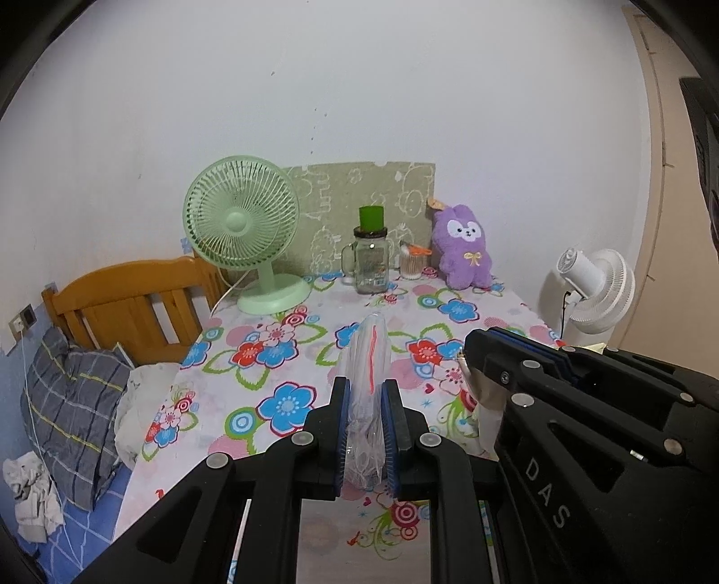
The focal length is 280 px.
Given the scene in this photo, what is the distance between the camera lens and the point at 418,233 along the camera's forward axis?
69.4 cm

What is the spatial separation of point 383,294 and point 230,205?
0.36m

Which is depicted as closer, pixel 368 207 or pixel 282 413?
pixel 282 413

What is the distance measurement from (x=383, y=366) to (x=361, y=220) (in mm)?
459

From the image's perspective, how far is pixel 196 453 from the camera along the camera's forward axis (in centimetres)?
27.0

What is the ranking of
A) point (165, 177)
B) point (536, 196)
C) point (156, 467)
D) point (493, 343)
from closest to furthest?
point (493, 343) → point (156, 467) → point (165, 177) → point (536, 196)

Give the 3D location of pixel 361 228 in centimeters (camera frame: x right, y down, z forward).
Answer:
(-0.1, -17.6, 55.2)

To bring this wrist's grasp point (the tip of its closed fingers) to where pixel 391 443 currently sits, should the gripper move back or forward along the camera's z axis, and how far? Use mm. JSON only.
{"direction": "back", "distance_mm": 49}

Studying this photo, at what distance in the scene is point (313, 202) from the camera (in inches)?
24.66

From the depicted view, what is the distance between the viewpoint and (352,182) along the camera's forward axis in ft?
2.01

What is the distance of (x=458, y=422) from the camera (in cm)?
31.1

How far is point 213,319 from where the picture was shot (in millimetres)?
542

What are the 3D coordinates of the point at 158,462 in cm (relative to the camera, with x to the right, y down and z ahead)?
(-26.5, 19.3, 24.7)

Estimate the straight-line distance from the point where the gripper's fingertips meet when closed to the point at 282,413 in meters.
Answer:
0.25

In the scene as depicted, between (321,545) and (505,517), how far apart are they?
8.92 inches

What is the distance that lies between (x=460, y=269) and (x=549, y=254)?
1.455 ft

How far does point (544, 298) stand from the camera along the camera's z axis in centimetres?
84.5

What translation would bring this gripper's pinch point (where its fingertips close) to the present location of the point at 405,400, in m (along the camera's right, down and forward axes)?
(0.057, 0.079, 0.220)

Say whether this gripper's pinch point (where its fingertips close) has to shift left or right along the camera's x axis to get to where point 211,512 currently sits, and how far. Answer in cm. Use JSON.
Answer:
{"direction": "left", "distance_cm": 3.5}

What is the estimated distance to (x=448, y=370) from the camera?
393 mm

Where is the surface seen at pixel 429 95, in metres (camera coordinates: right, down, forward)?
(0.164, -0.531, 0.504)

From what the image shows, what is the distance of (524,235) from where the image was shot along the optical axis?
718 millimetres

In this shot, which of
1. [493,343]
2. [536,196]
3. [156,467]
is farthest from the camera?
[536,196]

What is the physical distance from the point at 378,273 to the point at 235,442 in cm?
42.3

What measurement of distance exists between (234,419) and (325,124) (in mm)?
620

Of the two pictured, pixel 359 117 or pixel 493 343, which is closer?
pixel 493 343

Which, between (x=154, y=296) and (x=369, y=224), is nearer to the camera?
(x=369, y=224)
